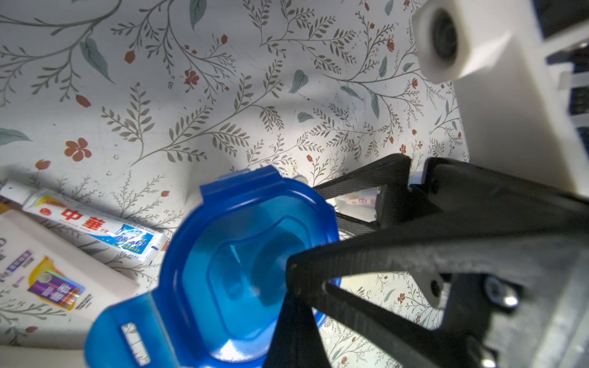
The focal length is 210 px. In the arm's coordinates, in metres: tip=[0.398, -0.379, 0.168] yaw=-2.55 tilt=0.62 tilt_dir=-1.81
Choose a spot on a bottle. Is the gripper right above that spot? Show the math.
Bottle: at (70, 286)
Going straight down, the gripper lands at: (230, 225)
Error right in the image: about -0.120 m
Error up in the image: about -0.023 m
Image right, in the arm's axes = (cos(yaw), sin(yaw)) = (cos(-2.55), sin(-2.55)) = (-0.830, -0.558)
Image up, in the arm's axes = (-sin(yaw), cos(yaw)) = (0.558, -0.830)
Move = error right * image right + error up * image up = -0.120 * (-0.830, -0.558) + (-0.023) * (0.558, -0.830) = (0.087, 0.086) m
New position = tip + move = (0.398, -0.379) + (0.087, 0.086) = (0.485, -0.293) m
Length of the move = sqrt(0.087^2 + 0.086^2) = 0.122 m
Lined up (within 0.02 m)? 0.122 >= 0.02, so no
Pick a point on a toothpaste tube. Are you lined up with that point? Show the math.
Toothpaste tube: at (136, 239)
Going straight down, the gripper lands at: (230, 225)
Error right in the image: about -0.082 m
Error up in the image: about 0.000 m
Image right, in the arm's axes = (cos(yaw), sin(yaw)) = (cos(-2.55), sin(-2.55)) = (-0.830, -0.558)
Image up, in the arm's axes = (-sin(yaw), cos(yaw)) = (0.558, -0.830)
Move = error right * image right + error up * image up = -0.082 * (-0.830, -0.558) + 0.000 * (0.558, -0.830) = (0.068, 0.046) m
New position = tip + move = (0.398, -0.379) + (0.068, 0.046) = (0.466, -0.333) m
Length of the move = sqrt(0.068^2 + 0.046^2) = 0.082 m
Lined up (within 0.02 m)? 0.082 >= 0.02, so no
